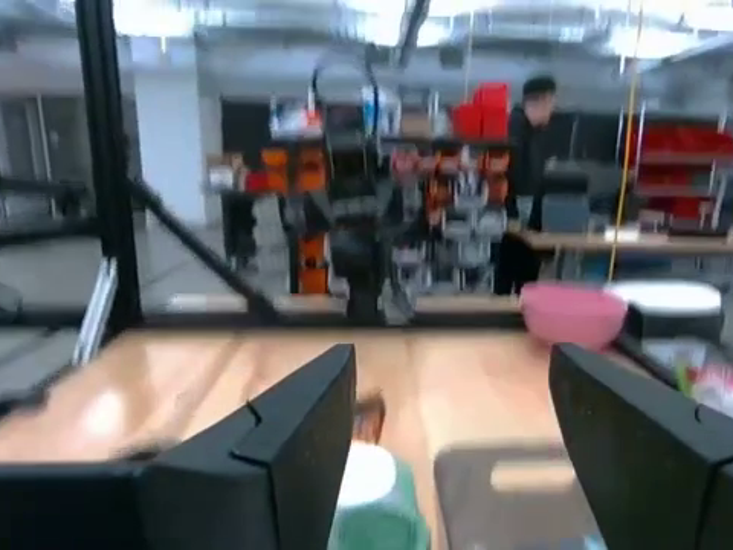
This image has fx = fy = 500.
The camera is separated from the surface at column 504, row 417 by 51 centimeters.
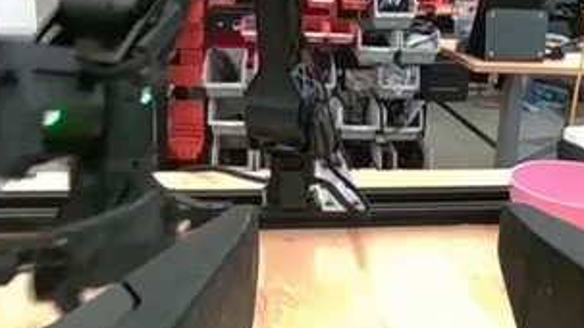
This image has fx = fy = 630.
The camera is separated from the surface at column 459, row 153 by 345 centimeters.
